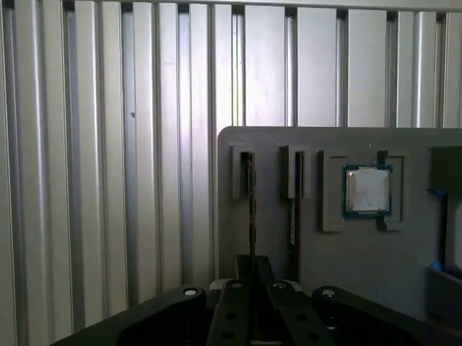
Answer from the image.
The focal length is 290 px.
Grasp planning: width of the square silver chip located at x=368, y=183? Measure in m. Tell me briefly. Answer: 0.032 meters or so.
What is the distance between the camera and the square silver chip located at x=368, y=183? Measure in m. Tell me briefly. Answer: It's about 0.197 meters away.
